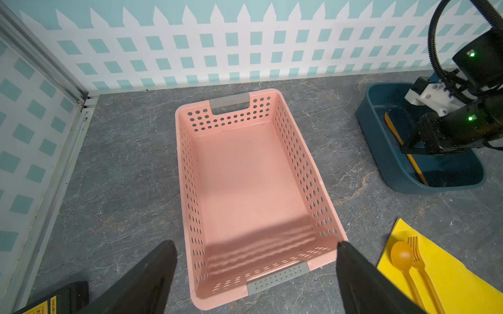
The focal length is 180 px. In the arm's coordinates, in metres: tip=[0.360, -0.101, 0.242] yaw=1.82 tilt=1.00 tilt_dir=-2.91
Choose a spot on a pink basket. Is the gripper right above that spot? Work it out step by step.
Pink basket: pixel (182, 163)
Where the gripper would land: (248, 260)
Offset right in the image ≈ -0.110 m
Offset up in the image ≈ 0.128 m
Image right, in the arm's axes = (cos(yaw), sin(yaw)) = (cos(1.82), sin(1.82)) = (-0.247, 0.969)
Image up, in the arm's axes = (-sin(yaw), cos(yaw)) = (-0.969, -0.247)
Move = offset right · image right + offset up · image up = -0.110 · (-0.247, 0.969) + 0.128 · (-0.969, -0.247) = (-0.097, -0.138) m
Target = tip + move = (0.360, -0.101) + (-0.097, -0.138) = (0.263, -0.239) m
Length of the move = √((-0.097)² + (-0.138)²) = 0.169 m
Lined up (within 0.02 m)? 0.169 ≥ 0.02, so no
